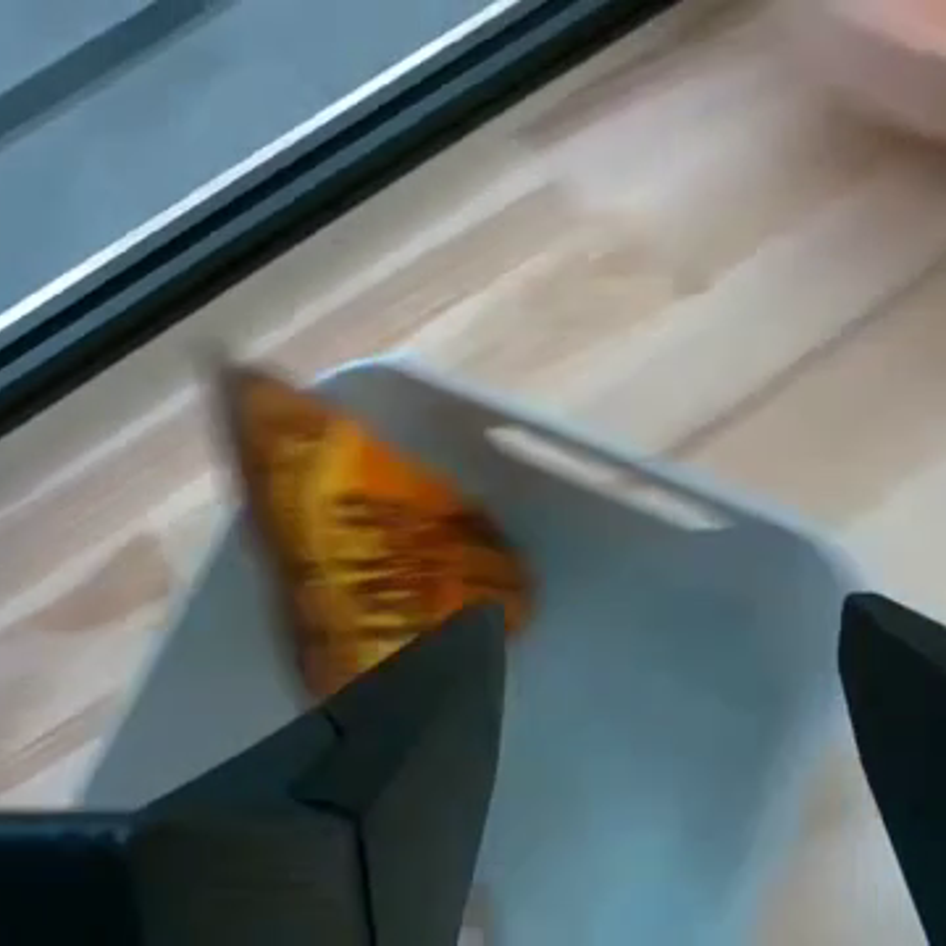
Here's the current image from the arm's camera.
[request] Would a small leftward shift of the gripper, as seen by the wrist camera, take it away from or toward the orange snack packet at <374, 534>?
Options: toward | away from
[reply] toward
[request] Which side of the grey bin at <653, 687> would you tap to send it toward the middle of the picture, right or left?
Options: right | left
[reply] right
